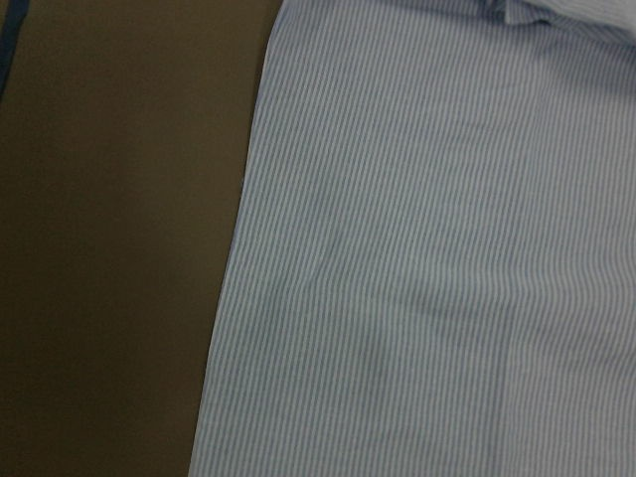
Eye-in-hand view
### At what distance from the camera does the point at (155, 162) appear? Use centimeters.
20.9 cm.

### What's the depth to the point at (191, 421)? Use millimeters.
Approximately 193 mm.

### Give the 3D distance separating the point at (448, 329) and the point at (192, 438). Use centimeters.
Best guess: 11.8 cm.

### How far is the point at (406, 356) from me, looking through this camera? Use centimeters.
The depth is 19.7 cm.

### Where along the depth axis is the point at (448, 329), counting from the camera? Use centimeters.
Close to 20.1 cm.

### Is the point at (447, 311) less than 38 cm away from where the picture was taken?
yes

